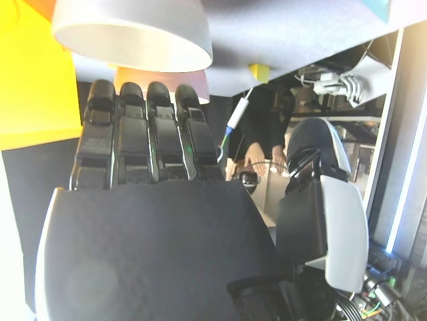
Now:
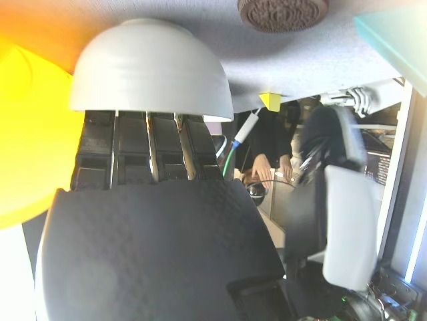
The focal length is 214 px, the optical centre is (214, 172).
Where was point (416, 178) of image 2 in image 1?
[399, 152]
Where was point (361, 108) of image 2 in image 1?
[353, 95]
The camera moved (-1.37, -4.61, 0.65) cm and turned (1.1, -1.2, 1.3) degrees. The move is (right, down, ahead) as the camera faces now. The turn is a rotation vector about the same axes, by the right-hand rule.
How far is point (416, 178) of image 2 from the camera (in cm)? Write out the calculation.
Match in image 1: (399, 152)
Lens distortion: too large to triangulate
Depth: about 34.3 cm
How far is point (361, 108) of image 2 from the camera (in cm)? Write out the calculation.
Match in image 1: (353, 95)
Lens distortion: too large to triangulate
Depth: about 80.0 cm
